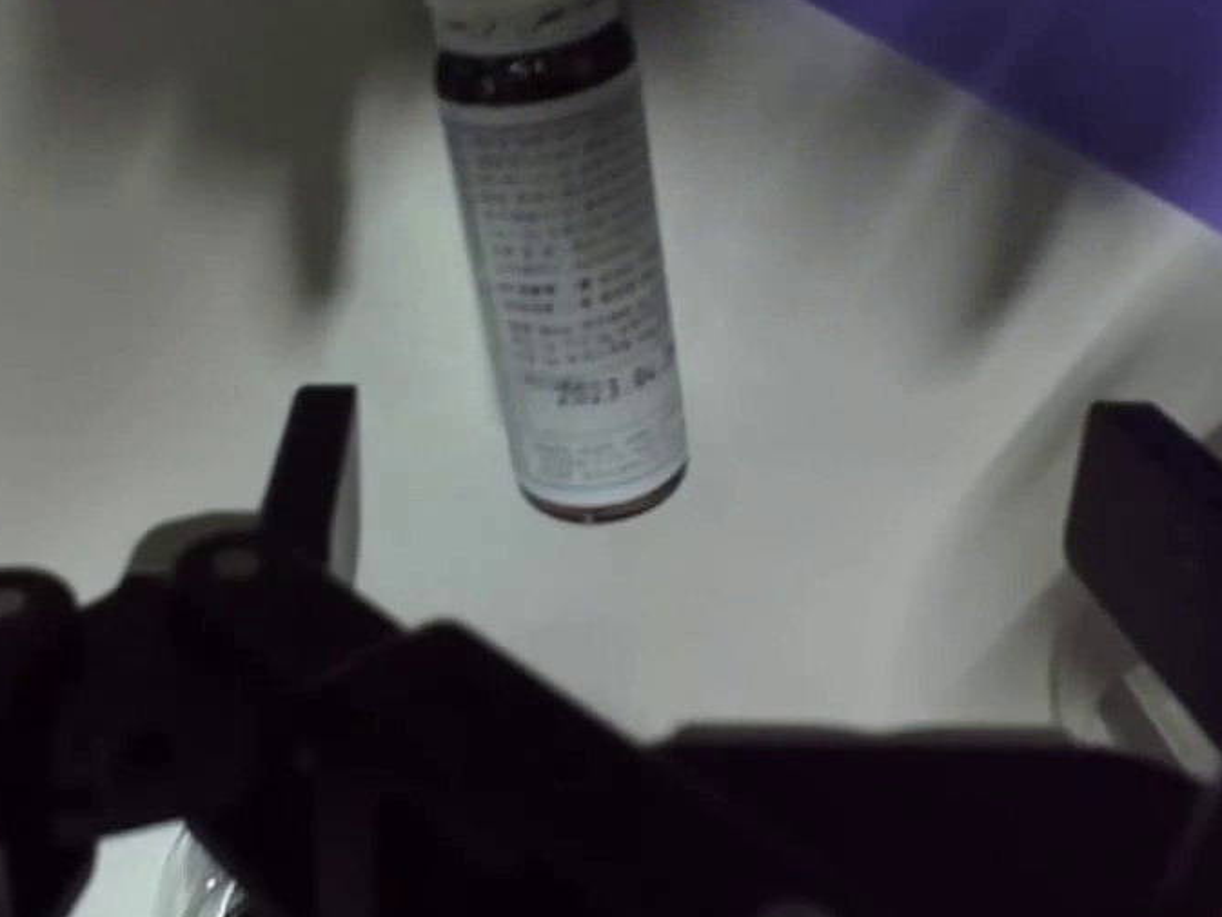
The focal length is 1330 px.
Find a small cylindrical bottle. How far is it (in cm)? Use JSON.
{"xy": [534, 49], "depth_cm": 14.7}
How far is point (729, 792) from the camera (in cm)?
8.6
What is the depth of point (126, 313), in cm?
18.1
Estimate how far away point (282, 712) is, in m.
0.10
